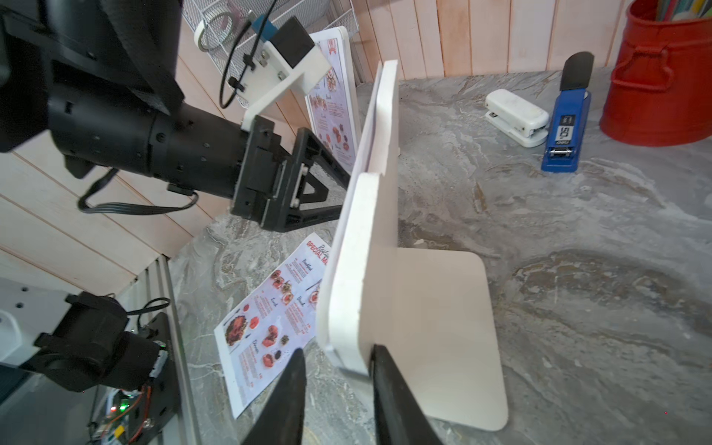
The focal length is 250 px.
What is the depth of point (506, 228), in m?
0.283
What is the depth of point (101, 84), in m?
0.151
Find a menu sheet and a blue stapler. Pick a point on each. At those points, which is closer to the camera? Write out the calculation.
Menu sheet: at (268, 326), depth ≈ 34.5 cm
Blue stapler: at (569, 115), depth ≈ 28.7 cm
Comparison: 28.7 < 34.5
Answer: blue stapler
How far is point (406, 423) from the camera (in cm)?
6.1
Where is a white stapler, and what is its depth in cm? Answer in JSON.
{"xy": [513, 115], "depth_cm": 33.7}
